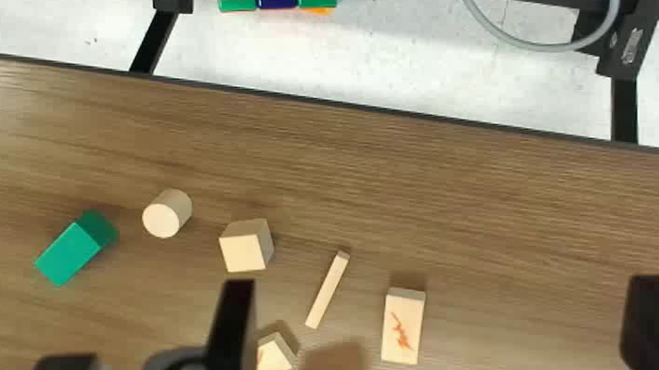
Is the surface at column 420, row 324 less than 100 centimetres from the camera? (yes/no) Yes.
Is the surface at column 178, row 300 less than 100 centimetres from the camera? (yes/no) Yes.
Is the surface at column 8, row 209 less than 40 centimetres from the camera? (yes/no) No.
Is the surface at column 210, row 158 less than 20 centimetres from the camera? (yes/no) No.
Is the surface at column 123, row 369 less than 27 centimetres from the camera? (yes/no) No.
